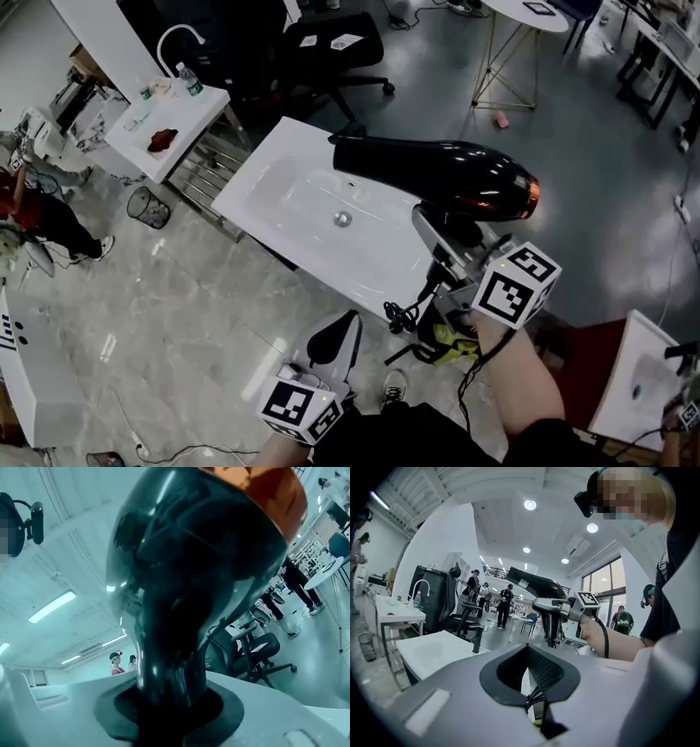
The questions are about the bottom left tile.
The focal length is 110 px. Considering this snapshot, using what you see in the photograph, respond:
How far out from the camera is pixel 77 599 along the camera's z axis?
5.752 feet

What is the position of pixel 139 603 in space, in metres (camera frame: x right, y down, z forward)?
(-0.021, -0.002, 0.062)

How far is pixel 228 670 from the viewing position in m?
0.968

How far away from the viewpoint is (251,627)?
73.1 centimetres

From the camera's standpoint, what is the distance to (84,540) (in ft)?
3.588

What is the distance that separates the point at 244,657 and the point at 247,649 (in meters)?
0.163

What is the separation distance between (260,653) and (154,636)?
1.066 m

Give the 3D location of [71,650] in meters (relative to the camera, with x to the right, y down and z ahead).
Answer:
(-3.989, 1.611, 2.966)

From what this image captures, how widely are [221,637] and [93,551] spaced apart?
2127 mm

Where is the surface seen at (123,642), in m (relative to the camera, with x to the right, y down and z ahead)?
(-2.226, 1.505, 4.198)

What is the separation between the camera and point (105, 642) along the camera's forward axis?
3.670m

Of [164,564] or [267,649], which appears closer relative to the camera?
[164,564]

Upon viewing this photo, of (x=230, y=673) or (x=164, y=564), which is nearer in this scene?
(x=164, y=564)

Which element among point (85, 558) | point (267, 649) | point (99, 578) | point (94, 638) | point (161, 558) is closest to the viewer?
point (161, 558)

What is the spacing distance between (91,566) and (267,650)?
251.1 cm

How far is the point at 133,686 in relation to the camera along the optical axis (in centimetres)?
6.1

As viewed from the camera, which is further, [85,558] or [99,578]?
[99,578]

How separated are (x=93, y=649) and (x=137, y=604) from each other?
5.180 m

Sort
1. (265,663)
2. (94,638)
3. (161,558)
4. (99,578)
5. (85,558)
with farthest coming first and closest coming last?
1. (94,638)
2. (99,578)
3. (85,558)
4. (265,663)
5. (161,558)

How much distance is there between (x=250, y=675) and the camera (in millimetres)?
755

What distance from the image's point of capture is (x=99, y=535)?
1196mm

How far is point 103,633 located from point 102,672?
1.666 m

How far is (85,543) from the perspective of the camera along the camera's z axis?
1136mm
